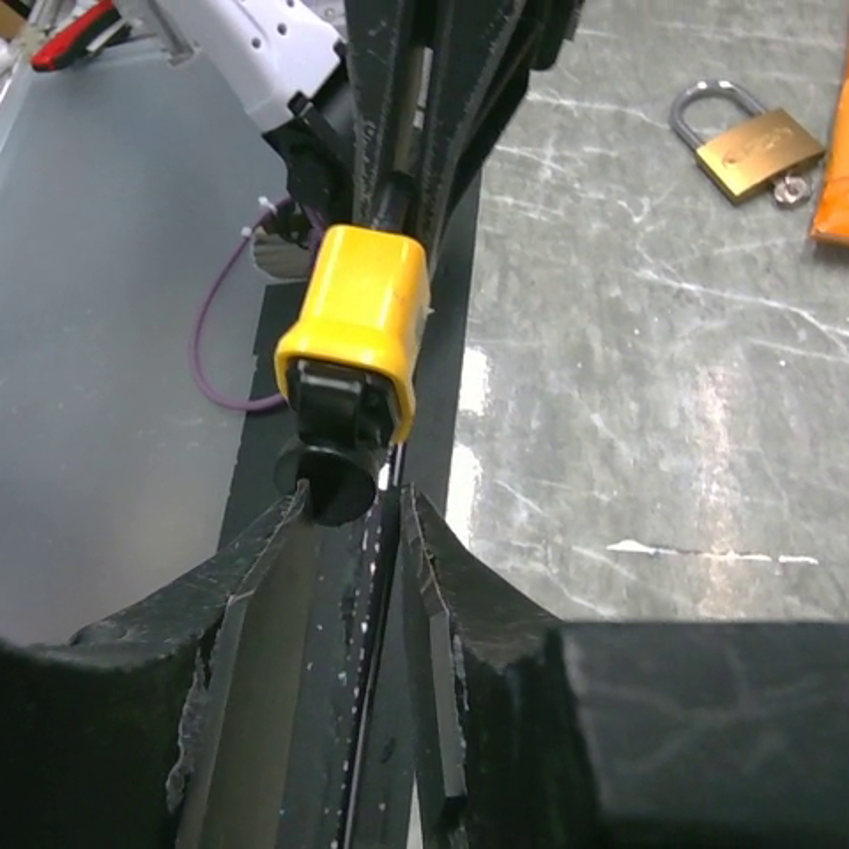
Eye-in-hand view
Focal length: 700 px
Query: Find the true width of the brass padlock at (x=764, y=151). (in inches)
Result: About 2.8 inches
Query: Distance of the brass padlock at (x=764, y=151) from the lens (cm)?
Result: About 48.2 centimetres
